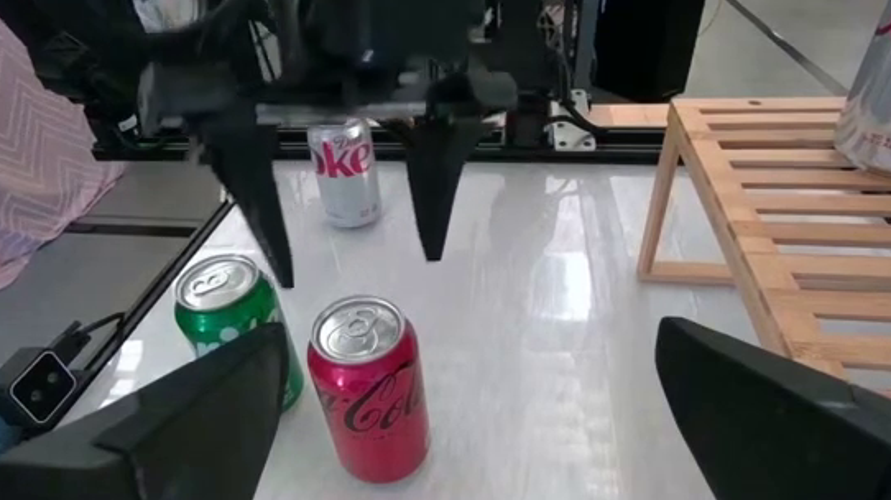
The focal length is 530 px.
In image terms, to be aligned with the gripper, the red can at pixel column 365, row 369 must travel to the right.
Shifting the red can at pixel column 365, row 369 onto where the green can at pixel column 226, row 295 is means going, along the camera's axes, 95mm to the left, 37mm up and 49mm forward.
